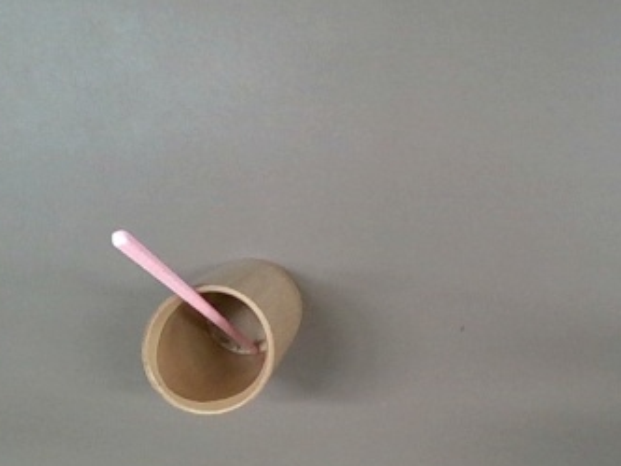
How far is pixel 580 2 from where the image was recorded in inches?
20.07

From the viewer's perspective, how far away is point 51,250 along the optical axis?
1.893 ft

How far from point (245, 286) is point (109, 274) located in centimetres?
16.7

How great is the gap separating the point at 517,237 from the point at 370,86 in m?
0.156

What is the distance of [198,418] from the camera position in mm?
575

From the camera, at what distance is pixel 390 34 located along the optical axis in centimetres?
52.9

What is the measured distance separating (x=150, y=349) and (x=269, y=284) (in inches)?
3.68

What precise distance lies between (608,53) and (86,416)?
0.488 meters

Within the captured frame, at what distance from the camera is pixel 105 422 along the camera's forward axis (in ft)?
1.921

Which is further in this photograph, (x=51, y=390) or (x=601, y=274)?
(x=51, y=390)

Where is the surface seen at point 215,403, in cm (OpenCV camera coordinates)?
(-5.9, 10.6, 44.7)

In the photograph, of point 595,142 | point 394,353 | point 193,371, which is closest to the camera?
point 193,371

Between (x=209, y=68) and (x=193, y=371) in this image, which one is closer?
(x=193, y=371)

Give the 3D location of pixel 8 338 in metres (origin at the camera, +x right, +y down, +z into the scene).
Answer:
(-0.240, 0.085, 0.588)

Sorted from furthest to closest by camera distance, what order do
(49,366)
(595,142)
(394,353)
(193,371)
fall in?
1. (49,366)
2. (394,353)
3. (595,142)
4. (193,371)

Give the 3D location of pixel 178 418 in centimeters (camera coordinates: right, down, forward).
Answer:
(-10.6, 14.9, 57.8)

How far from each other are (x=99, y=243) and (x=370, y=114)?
0.230m

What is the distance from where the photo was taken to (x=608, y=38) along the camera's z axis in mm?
509

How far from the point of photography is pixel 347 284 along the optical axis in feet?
1.805

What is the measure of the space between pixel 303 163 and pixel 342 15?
0.109m

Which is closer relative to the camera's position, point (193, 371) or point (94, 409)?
point (193, 371)

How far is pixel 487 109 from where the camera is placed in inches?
20.66

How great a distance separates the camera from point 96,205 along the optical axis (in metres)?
0.569
